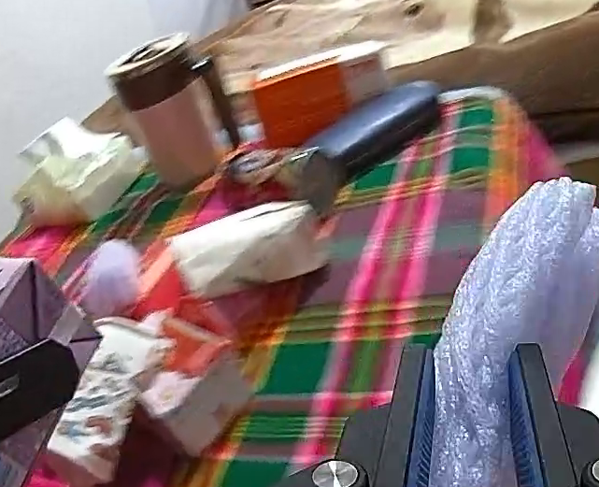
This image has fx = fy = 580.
From the camera, how far is the surface at x=261, y=125?
[A] 36.1 inches [B] 20.1 inches [C] 11.2 inches [D] 6.2 inches
=> B
Estimate depth: the surface at x=560, y=353.
[A] 15.5 inches [B] 10.4 inches [C] 4.7 inches [D] 7.0 inches
=> C
Which is further off, the surface at x=372, y=227 or the surface at x=196, y=180?
[A] the surface at x=196, y=180 [B] the surface at x=372, y=227
=> A
So which is further, the surface at x=165, y=477 or the surface at x=571, y=43?
[A] the surface at x=165, y=477 [B] the surface at x=571, y=43
=> B
